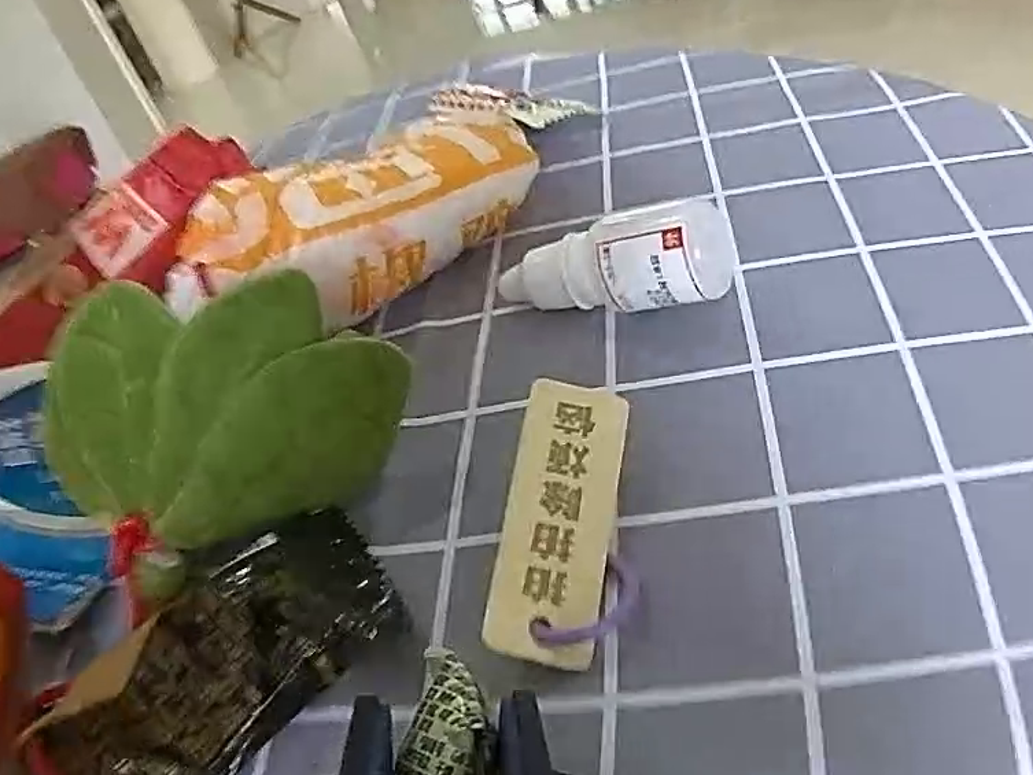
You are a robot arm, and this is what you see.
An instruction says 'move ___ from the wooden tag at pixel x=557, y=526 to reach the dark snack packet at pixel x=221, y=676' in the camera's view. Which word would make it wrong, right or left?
Right
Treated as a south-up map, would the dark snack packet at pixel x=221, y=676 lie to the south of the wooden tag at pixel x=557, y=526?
No
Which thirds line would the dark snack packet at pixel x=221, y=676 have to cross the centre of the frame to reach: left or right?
Right
